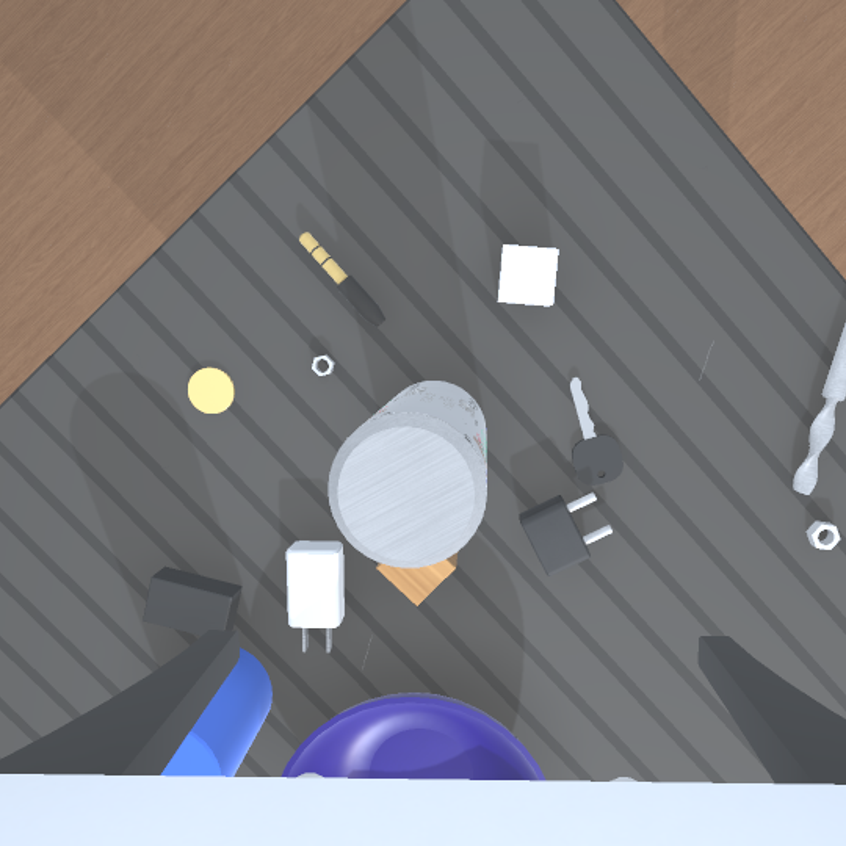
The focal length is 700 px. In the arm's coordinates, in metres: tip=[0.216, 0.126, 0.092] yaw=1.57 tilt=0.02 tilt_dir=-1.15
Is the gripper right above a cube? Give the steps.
Cube: pixel (527, 274)
Spot straight below the gripper: (474, 533)
Offset right in the picture ≈ 0.022 m
Offset up in the picture ≈ 0.091 m
Picture right, in the arm's axes = (cos(yaw), sin(yaw)) = (cos(1.57), sin(1.57)) = (0.001, 1.000)
Picture up, in the arm's axes = (-sin(yaw), cos(yaw)) = (-1.000, 0.001)
Move = offset right · picture right + offset up · picture up = 0.022 · (0.001, 1.000) + 0.091 · (-1.000, 0.001) = (-0.091, 0.022) m
Goal = tip + move = (0.216, 0.126) + (-0.091, 0.022) = (0.125, 0.148) m
Length of the move = √((-0.091)² + 0.022²) = 0.094 m
Lined up (within 0.02 m)? 0.094 ≥ 0.02, so no
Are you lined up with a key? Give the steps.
Key: pixel (592, 447)
Spot straight below the gripper: (474, 533)
Offset right in the picture ≈ 0.059 m
Offset up in the picture ≈ 0.007 m
Picture right, in the arm's axes = (cos(yaw), sin(yaw)) = (cos(1.57), sin(1.57)) = (0.001, 1.000)
Picture up, in the arm's axes = (-sin(yaw), cos(yaw)) = (-1.000, 0.001)
Move = offset right · picture right + offset up · picture up = 0.059 · (0.001, 1.000) + 0.007 · (-1.000, 0.001) = (-0.007, 0.059) m
Goal = tip + move = (0.216, 0.126) + (-0.007, 0.059) = (0.209, 0.185) m
Length of the move = √((-0.007)² + 0.059²) = 0.059 m
Lined up (within 0.02 m)? 0.059 ≥ 0.02, so no
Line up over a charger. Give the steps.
Charger: pixel (558, 533)
Spot straight below the gripper: (474, 533)
Offset right in the picture ≈ 0.041 m
Offset up in the picture ≈ -0.035 m
Picture right, in the arm's axes = (cos(yaw), sin(yaw)) = (cos(1.57), sin(1.57)) = (0.001, 1.000)
Picture up, in the arm's axes = (-sin(yaw), cos(yaw)) = (-1.000, 0.001)
Move = offset right · picture right + offset up · picture up = 0.041 · (0.001, 1.000) + (-0.035) · (-1.000, 0.001) = (0.035, 0.041) m
Goal = tip + move = (0.216, 0.126) + (0.035, 0.041) = (0.251, 0.167) m
Length of the move = √(0.035² + 0.041²) = 0.054 m
Lined up to begin with (within 0.02 m)? 0.054 ≥ 0.02, so no
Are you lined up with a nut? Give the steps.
Nut: pixel (315, 365)
Spot straight below the gripper: (474, 533)
Offset right in the picture ≈ -0.082 m
Offset up in the picture ≈ 0.047 m
Picture right, in the arm's axes = (cos(yaw), sin(yaw)) = (cos(1.57), sin(1.57)) = (0.001, 1.000)
Picture up, in the arm's axes = (-sin(yaw), cos(yaw)) = (-1.000, 0.001)
Move = offset right · picture right + offset up · picture up = -0.082 · (0.001, 1.000) + 0.047 · (-1.000, 0.001) = (-0.047, -0.082) m
Goal = tip + move = (0.216, 0.126) + (-0.047, -0.082) = (0.169, 0.044) m
Length of the move = √((-0.047)² + (-0.082)²) = 0.095 m
Lined up (within 0.02 m)? 0.095 ≥ 0.02, so no
